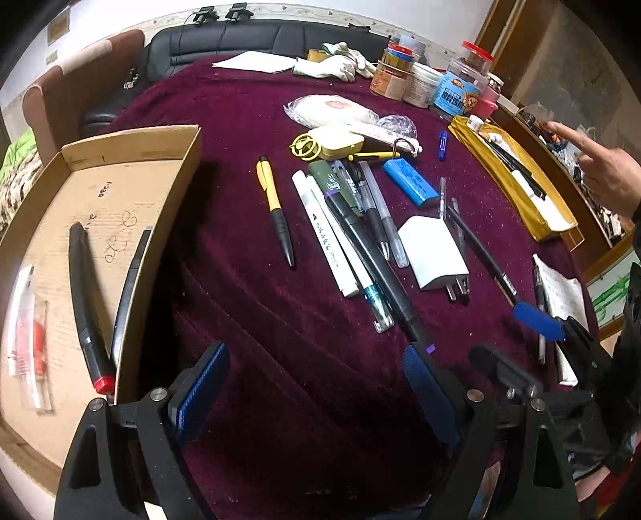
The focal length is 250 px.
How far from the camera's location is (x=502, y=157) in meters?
0.387

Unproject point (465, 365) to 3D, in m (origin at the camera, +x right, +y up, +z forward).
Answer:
(0.121, -0.073, 0.165)

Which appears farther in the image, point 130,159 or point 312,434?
point 130,159

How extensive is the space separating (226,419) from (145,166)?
236mm

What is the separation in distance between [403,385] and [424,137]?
398 mm

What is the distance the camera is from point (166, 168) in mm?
188

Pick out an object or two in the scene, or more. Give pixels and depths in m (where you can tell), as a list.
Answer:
- yellow tray (517,180): 0.300 m
- blue battery (409,182): 0.237 m
- yellow-and-black pen (275,210): 0.188 m
- black marker (82,296)
- white charger plug (435,252): 0.176 m
- white marker (325,234): 0.186 m

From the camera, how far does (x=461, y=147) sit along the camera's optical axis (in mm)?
386

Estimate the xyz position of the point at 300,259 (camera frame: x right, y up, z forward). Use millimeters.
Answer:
(-12, 12, 180)

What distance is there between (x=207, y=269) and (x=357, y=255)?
4.30 inches

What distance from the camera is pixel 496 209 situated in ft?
0.977

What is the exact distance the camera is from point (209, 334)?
0.136 meters

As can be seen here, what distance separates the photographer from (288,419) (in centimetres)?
12.4

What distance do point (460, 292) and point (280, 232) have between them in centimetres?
15.9

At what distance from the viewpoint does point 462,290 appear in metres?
0.186

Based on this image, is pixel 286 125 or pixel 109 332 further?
pixel 286 125

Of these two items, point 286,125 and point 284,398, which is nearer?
point 284,398

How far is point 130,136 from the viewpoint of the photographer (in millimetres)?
161
